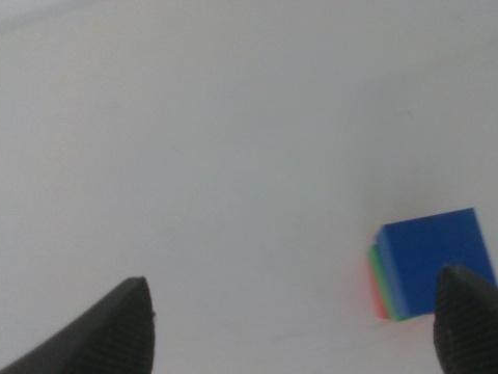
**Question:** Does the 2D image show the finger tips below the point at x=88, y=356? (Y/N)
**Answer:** N.

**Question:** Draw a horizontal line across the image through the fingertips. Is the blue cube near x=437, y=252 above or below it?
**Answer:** Above.

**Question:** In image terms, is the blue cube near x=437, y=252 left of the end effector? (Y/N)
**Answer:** N.

